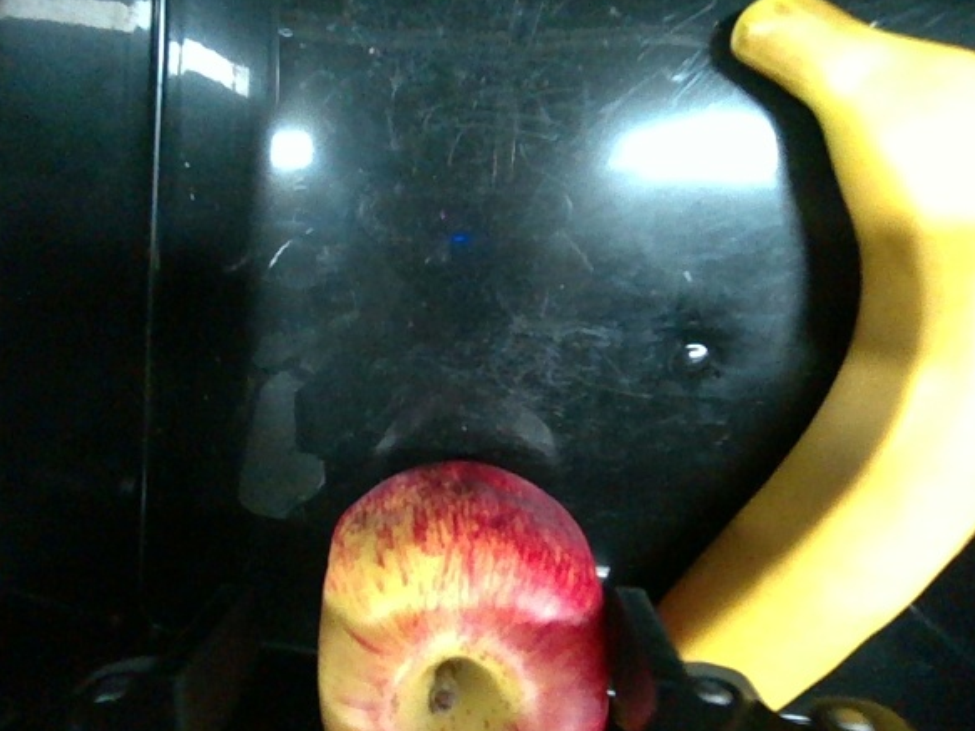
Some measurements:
Which edge of the image, right or left, should be trimmed inward to remove the banana while keeping the apple?
Answer: right
If the apple is nudged a bit to the left in the camera view, does the horizontal gap between it and the banana shrink?
Answer: no
